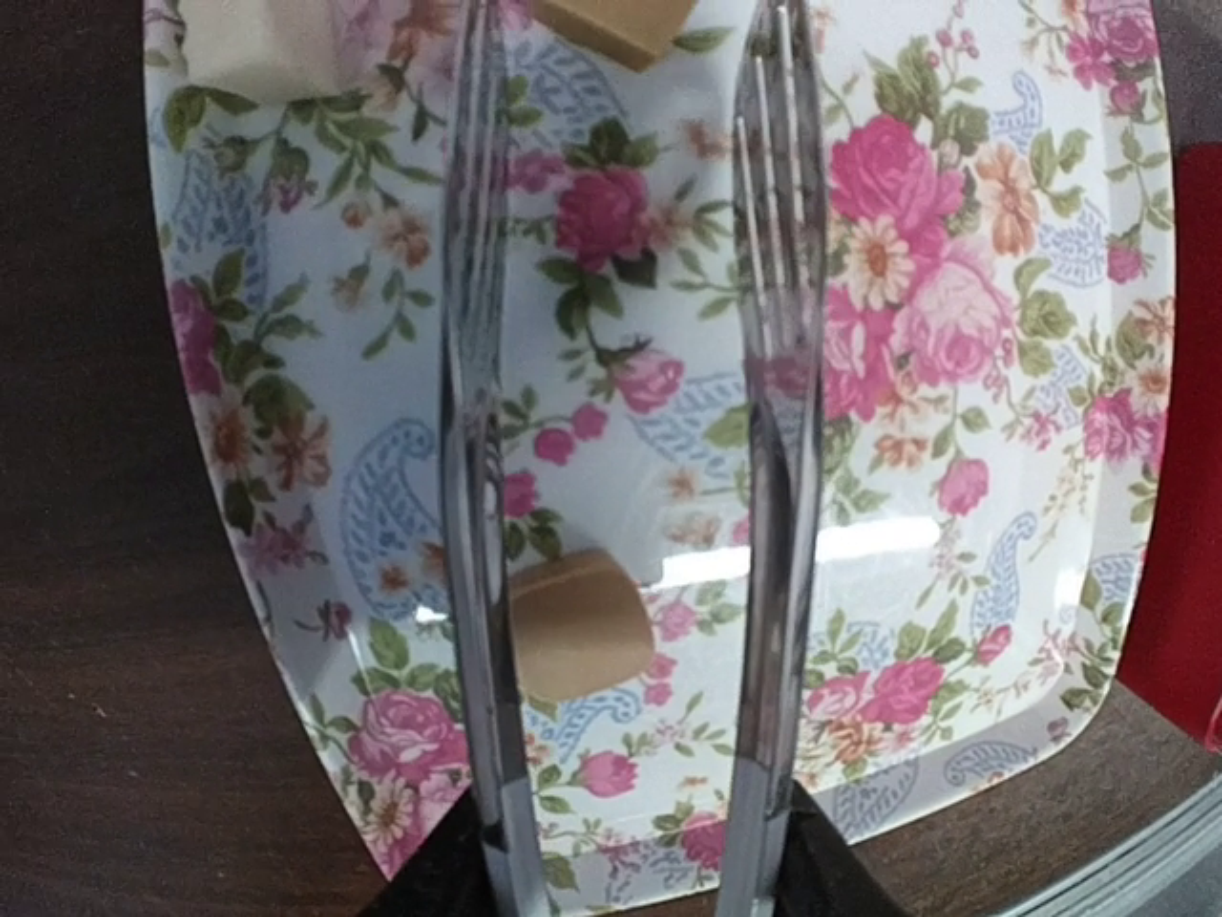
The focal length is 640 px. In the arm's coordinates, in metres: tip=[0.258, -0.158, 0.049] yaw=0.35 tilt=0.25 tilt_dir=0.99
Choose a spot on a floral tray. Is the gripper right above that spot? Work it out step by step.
Floral tray: pixel (999, 300)
Where the gripper would land: (603, 706)
Error right in the image ≈ 0.089 m
Error up in the image ≈ 0.081 m
Image right, in the arm's axes = (cos(yaw), sin(yaw)) = (cos(0.35), sin(0.35)) = (0.939, 0.343)
Image up, in the arm's axes = (-sin(yaw), cos(yaw)) = (-0.343, 0.939)
Move = error right × image right + error up × image up = 0.089 × (0.939, 0.343) + 0.081 × (-0.343, 0.939) = (0.056, 0.107) m
Goal = tip + move = (0.258, -0.158) + (0.056, 0.107) = (0.314, -0.051) m
Length of the move = √(0.056² + 0.107²) = 0.121 m
Lined up (within 0.02 m)? 0.121 ≥ 0.02, so no
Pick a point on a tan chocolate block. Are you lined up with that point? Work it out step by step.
Tan chocolate block: pixel (583, 631)
Where the gripper would land: (603, 706)
Error right in the image ≈ -0.003 m
Error up in the image ≈ 0.018 m
Image right, in the arm's axes = (cos(yaw), sin(yaw)) = (cos(0.35), sin(0.35)) = (0.939, 0.343)
Image up, in the arm's axes = (-sin(yaw), cos(yaw)) = (-0.343, 0.939)
Move = error right × image right + error up × image up = -0.003 × (0.939, 0.343) + 0.018 × (-0.343, 0.939) = (-0.009, 0.016) m
Goal = tip + move = (0.258, -0.158) + (-0.009, 0.016) = (0.249, -0.142) m
Length of the move = √((-0.009)² + 0.016²) = 0.018 m
Lined up (within 0.02 m)? 0.018 < 0.02, so yes
